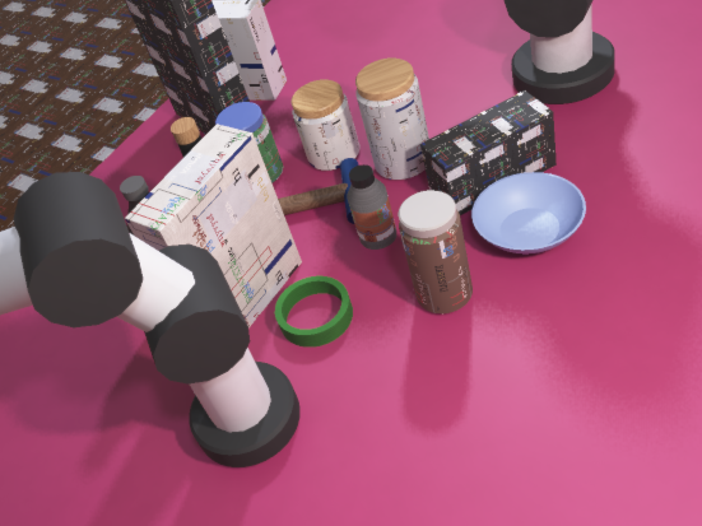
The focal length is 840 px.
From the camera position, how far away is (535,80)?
120.2cm

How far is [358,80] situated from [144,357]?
0.45m

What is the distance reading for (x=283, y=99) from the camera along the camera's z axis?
1.37 meters

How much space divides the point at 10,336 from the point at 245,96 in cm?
48.7

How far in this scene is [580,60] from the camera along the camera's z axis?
3.911ft

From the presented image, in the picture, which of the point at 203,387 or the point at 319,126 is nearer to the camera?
the point at 203,387

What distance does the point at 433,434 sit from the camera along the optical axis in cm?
89.4

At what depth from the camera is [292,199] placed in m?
1.16

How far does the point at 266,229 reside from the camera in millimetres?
1026

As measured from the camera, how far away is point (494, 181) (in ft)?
3.59

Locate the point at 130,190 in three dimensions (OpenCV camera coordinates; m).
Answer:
(-0.252, -0.083, 0.949)

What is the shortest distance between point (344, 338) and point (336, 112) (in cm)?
33.3

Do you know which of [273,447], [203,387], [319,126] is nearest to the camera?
[203,387]

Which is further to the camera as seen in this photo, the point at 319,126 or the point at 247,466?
the point at 319,126

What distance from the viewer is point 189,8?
1.13 metres

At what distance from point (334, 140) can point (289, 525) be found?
0.55 m

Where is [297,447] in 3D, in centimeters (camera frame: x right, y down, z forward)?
(-5.9, 20.2, 91.8)

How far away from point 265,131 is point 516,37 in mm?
447

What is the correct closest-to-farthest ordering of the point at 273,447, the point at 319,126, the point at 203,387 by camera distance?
the point at 203,387 < the point at 273,447 < the point at 319,126

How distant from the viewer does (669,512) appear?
2.587ft

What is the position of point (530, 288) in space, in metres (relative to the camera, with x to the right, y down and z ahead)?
(0.209, 0.030, 0.999)

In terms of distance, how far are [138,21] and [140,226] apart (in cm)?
51.3
